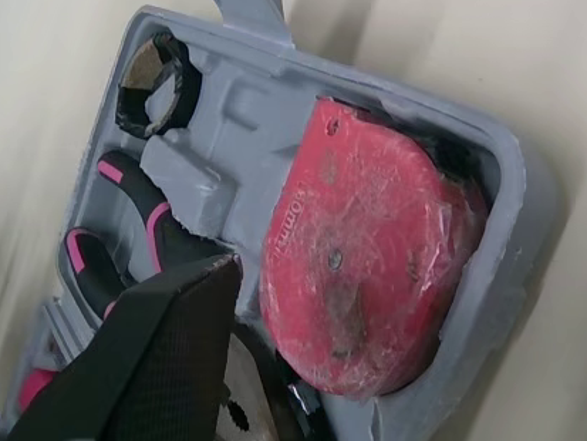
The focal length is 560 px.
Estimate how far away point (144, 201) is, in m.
0.185
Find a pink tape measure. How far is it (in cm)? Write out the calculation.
Location: (364, 249)
Edges: (314, 385), (413, 132)
Span in the image = √((413 − 314)² + (385 − 132)²) = 272 px
Physical span ≈ 5.4 cm
Depth = focal length × physical span ÷ span in the image = 560 × 5.4 ÷ 272 = 11.1 cm
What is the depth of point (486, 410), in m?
0.113
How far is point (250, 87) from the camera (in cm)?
16.4
